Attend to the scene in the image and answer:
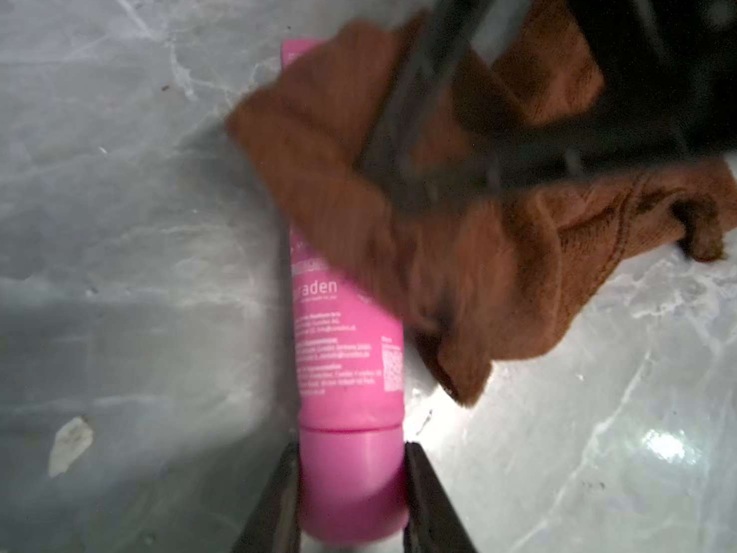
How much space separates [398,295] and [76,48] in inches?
5.07

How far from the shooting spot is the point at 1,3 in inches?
4.03

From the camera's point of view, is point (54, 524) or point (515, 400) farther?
point (515, 400)

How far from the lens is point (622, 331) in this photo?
0.14 meters

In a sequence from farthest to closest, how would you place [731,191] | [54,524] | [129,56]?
[731,191], [129,56], [54,524]

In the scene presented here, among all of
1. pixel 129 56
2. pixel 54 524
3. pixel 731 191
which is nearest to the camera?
pixel 54 524

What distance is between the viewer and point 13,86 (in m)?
0.10

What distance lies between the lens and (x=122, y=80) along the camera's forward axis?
10.8 centimetres

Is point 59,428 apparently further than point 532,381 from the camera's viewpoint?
No

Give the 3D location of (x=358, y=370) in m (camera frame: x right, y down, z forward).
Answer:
(-0.003, 0.023, 0.087)

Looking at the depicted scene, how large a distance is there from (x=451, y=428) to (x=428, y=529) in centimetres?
4.7

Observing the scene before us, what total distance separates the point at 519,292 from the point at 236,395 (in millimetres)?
93

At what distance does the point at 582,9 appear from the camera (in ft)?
0.22

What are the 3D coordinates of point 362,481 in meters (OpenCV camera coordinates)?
(-0.002, 0.047, 0.084)

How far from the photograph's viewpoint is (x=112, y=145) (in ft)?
0.34

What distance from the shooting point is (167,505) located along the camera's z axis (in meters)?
0.09

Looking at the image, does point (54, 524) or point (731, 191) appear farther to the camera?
point (731, 191)

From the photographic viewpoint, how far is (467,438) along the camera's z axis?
0.12 meters

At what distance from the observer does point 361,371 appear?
8.7cm

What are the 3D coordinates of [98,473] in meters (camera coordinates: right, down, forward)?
(-0.072, 0.049, 0.088)

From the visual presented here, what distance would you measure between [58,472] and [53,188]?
74 mm

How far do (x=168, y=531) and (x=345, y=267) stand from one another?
3.20 inches

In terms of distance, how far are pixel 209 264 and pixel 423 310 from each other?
0.221 feet
